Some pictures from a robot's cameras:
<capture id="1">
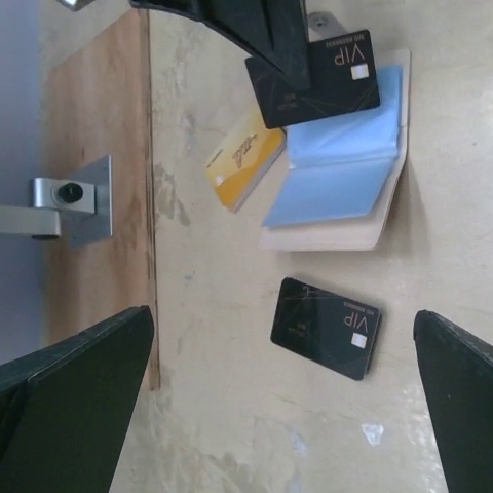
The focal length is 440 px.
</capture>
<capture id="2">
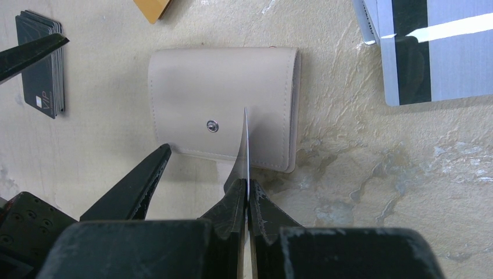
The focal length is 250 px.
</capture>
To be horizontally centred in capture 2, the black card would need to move right.
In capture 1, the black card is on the right.
